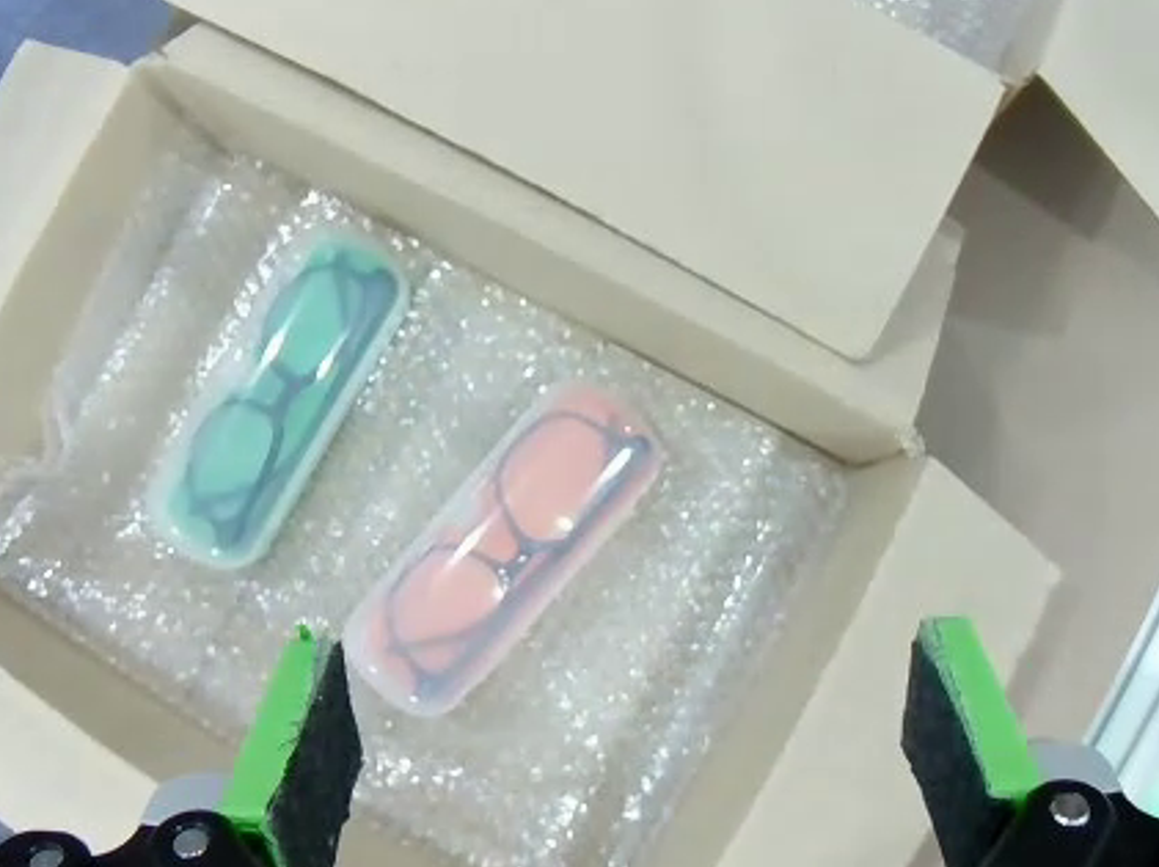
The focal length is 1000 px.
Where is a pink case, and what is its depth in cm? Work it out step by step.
Location: (576, 463)
Opposite edges: (380, 689), (626, 407)
Apparent size = √((626 - 380)² + (689 - 407)²) = 374 px
Physical size ≈ 17.0 cm
Depth = focal length × physical size / apparent size = 1000 × 17.0 / 374 = 45.5 cm
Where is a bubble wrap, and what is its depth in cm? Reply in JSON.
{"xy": [540, 785], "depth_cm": 42.5}
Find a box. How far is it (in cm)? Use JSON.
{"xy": [645, 64], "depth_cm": 39.0}
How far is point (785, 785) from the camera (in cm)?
32.8
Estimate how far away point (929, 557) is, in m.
0.343
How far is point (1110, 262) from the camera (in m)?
0.453
